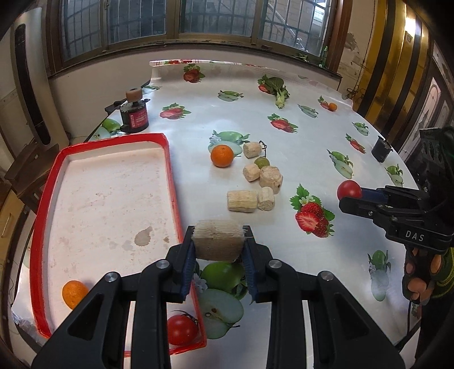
For my lab report, what is the width of the small orange near (223, 155)? Round it.
Answer:
The real width of the small orange near (223, 155) is roughly 4 cm.
When you look at this photo, can you tell me which of the two, the red-rimmed white tray or the small orange near (223, 155), is positioned farther away from the camera that took it?
Answer:
Of the two, the red-rimmed white tray and the small orange near (223, 155), the farther is the small orange.
The small orange near (223, 155) is how far from the green fruit near (224, 276)? Round it.
Answer:
From the green fruit near (224, 276) to the small orange near (223, 155) it is 17 cm.
